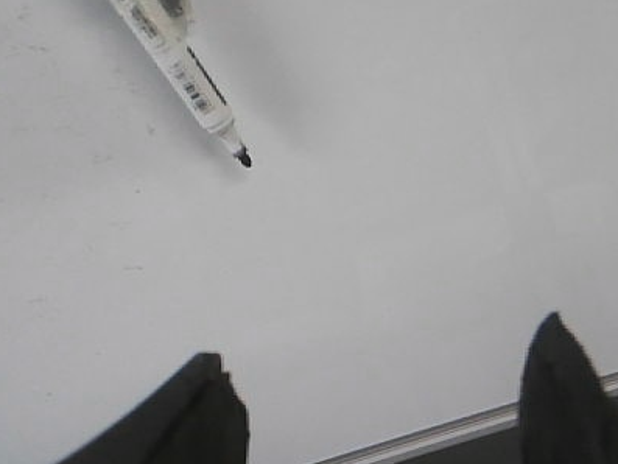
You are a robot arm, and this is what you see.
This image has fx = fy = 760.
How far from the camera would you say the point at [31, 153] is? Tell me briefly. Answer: About 0.342 metres.
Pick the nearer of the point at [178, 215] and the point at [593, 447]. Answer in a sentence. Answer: The point at [593, 447] is closer.
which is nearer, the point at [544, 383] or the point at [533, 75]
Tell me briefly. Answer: The point at [544, 383], I think.
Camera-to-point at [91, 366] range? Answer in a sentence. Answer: It's roughly 0.397 metres from the lens.
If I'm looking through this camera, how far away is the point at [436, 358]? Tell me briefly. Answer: Looks like 0.426 metres.
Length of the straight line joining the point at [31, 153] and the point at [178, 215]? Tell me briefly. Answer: 0.067 metres or so.
